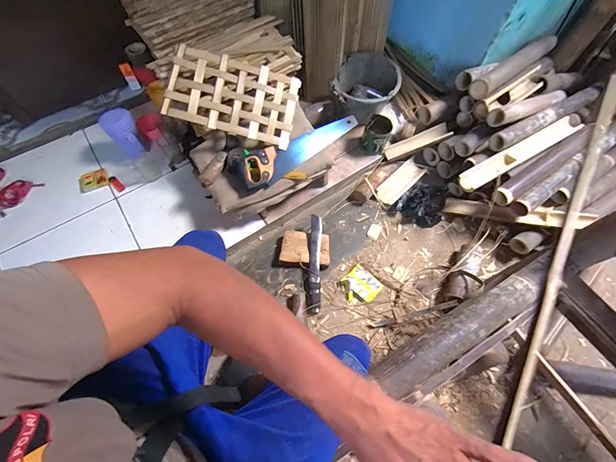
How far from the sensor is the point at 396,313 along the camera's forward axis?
0.944m

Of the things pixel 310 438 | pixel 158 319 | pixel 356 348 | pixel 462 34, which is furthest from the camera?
pixel 462 34

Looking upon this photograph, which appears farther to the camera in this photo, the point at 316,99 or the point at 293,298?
the point at 316,99

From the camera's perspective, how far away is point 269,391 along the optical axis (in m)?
0.528

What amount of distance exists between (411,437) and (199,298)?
0.768 feet

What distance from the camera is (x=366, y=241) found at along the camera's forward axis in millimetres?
1064

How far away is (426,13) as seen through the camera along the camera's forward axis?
1127 millimetres

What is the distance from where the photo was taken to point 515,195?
92.9 centimetres

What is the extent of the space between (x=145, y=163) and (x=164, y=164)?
2.56 inches

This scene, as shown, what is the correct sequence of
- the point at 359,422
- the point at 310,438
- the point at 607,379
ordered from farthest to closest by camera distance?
the point at 607,379 > the point at 310,438 > the point at 359,422

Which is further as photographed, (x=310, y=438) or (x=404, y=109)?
(x=404, y=109)

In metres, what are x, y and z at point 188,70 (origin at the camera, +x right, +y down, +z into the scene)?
(-0.369, -0.498, 0.918)

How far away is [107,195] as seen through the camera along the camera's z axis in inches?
42.99

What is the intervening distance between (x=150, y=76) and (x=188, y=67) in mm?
398

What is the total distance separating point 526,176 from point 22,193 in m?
1.741

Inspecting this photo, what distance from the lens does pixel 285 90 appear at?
0.967 meters

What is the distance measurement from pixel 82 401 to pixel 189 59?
0.949 m

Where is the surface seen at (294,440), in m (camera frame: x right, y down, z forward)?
(-0.021, 0.322, 0.454)

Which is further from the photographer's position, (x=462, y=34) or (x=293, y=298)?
(x=462, y=34)

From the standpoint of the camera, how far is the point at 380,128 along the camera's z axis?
1.079 metres

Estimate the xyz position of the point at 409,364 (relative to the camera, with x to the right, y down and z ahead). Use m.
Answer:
(0.201, 0.265, 0.587)

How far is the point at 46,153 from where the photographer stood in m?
1.188

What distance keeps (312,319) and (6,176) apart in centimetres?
126.6
